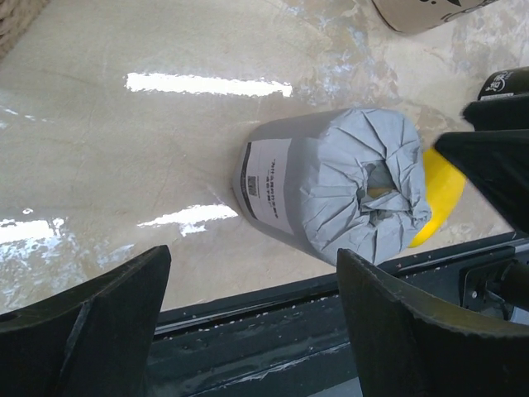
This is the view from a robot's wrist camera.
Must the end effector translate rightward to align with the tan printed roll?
Yes
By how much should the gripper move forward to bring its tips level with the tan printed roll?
About 0.245 m along the axis.
